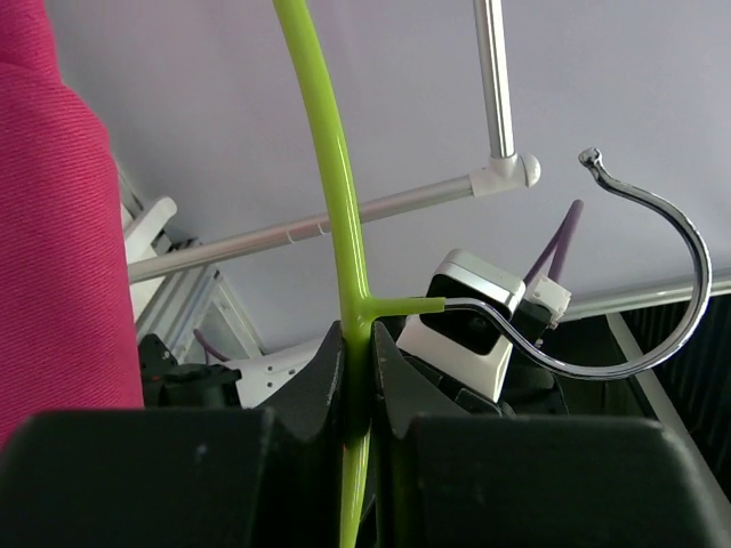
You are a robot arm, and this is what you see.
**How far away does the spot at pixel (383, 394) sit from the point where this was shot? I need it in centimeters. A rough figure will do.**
about 9 cm

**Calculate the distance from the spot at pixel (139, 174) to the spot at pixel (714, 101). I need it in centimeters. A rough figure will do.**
about 83 cm

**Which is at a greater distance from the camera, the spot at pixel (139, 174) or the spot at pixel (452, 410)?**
the spot at pixel (139, 174)

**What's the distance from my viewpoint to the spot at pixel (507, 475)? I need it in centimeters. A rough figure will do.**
about 3 cm

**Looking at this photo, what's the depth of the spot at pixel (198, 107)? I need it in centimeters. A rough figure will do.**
about 63 cm

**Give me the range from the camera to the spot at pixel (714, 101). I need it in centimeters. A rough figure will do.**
about 60 cm

